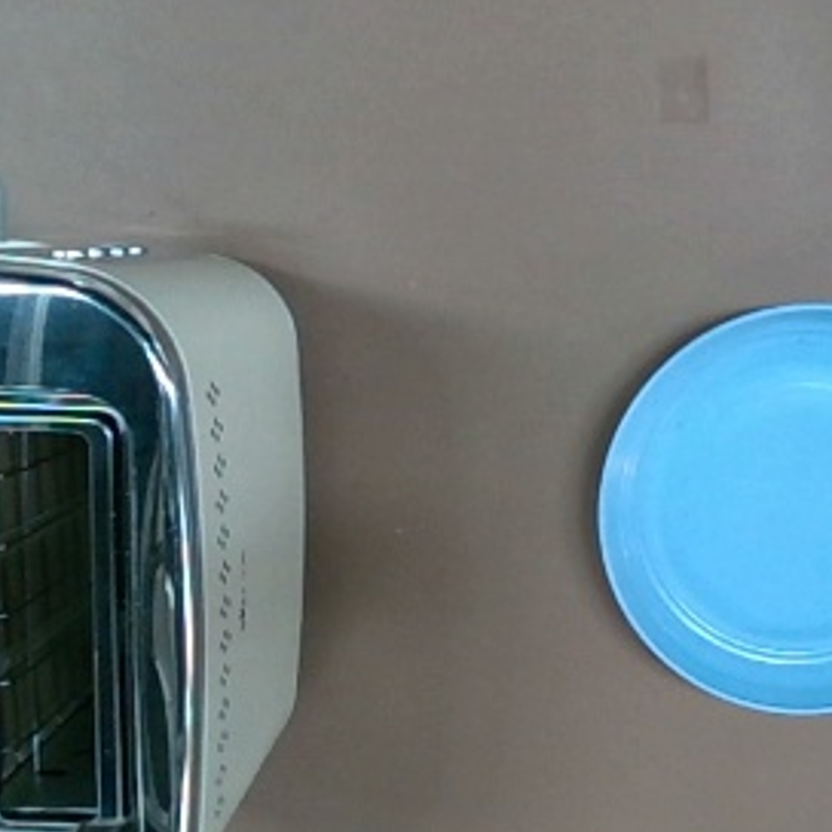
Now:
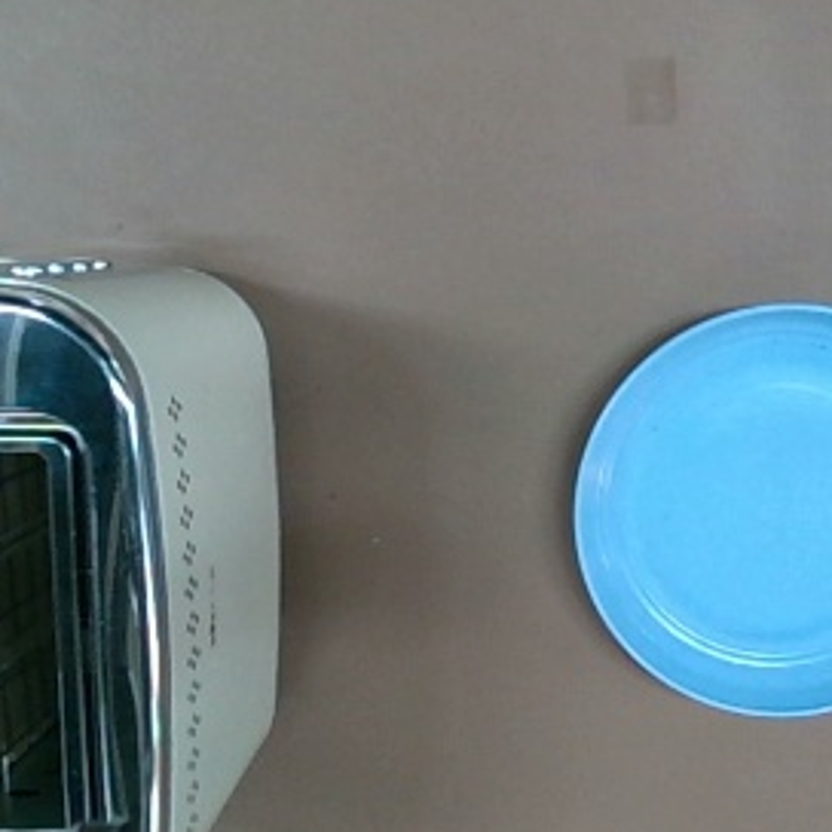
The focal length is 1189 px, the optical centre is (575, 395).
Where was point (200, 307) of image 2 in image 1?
[234, 293]
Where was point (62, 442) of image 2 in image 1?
[104, 423]
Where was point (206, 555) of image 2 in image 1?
[238, 540]
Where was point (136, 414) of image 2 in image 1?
[177, 397]
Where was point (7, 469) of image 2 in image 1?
[44, 450]
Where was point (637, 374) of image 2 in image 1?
[664, 370]
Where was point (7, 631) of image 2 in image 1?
[40, 611]
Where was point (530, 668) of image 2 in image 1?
[550, 660]
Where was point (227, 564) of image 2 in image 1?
[257, 550]
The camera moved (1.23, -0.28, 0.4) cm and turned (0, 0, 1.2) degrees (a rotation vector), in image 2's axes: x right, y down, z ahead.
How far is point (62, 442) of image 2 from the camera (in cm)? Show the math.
Same point in image 1: (104, 423)
Lens distortion: small
With the camera's turn undone = (104, 423) rotated by (0, 0, -1.2) degrees = (105, 433)
Shift in x = 105 - 62 = 43 px
Pixels from centre = 105 - 575 = -470 px
Depth = (focal length * move right - pixels from centre * move ahead) / shift = (1189 * 1.23 - (-470) * 0.4) / 43 = (1462.47 - (-188)) / 43 = 1650.47 / 43 = 38.4 cm
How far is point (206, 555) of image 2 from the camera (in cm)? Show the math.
Same point in image 1: (238, 540)
Lens distortion: small
With the camera's turn undone = (238, 540) rotated by (0, 0, -1.2) degrees = (241, 547)
Shift in x = 241 - 206 = 35 px
Pixels from centre = 241 - 575 = -334 px
Depth = (focal length * move right - pixels from centre * move ahead) / shift = (1189 * 1.23 - (-334) * 0.4) / 35 = (1462.47 - (-133.6)) / 35 = 1596.07 / 35 = 45.6 cm
